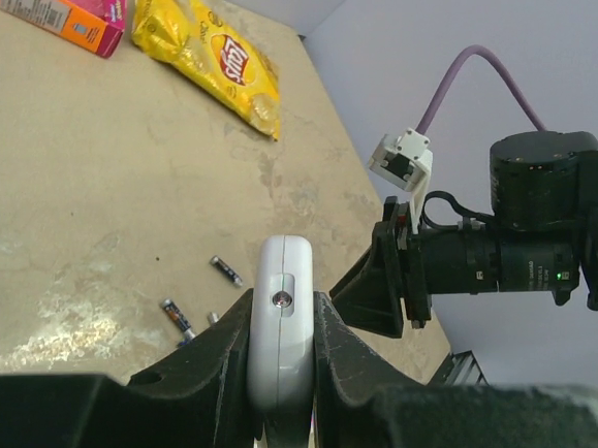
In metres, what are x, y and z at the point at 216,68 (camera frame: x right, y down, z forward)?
(-0.108, -0.203, 0.531)

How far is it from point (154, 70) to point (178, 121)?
0.068 meters

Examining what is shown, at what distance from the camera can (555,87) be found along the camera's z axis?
61.8 cm

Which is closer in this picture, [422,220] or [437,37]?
[422,220]

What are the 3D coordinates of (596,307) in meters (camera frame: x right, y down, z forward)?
(0.209, 0.058, 0.273)

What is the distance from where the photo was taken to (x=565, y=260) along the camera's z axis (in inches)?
10.96

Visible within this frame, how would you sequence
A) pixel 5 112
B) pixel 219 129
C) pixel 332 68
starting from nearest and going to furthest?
1. pixel 5 112
2. pixel 219 129
3. pixel 332 68

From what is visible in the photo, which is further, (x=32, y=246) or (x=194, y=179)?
(x=194, y=179)

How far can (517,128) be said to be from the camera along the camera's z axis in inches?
25.80

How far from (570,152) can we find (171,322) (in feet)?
1.093

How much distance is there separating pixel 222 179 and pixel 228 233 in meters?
0.072

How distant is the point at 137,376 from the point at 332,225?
1.789ft

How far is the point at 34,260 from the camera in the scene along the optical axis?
11.83 inches

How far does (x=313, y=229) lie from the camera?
57.4 cm

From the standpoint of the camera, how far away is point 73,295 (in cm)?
30.9

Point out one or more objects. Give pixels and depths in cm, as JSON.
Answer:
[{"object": "remote control", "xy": [284, 265], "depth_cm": 11.6}]

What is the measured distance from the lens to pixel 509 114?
659 mm

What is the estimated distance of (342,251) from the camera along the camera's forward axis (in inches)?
23.82
